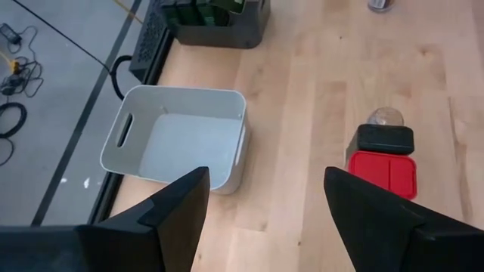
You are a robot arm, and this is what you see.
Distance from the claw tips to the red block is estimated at 205 mm.
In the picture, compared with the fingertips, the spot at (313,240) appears lower.
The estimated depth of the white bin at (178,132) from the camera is 420 mm.
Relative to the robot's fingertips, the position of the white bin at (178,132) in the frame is higher.
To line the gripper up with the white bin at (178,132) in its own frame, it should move 123 mm left and 79 mm down.
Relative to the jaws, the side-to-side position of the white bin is 123 mm left.
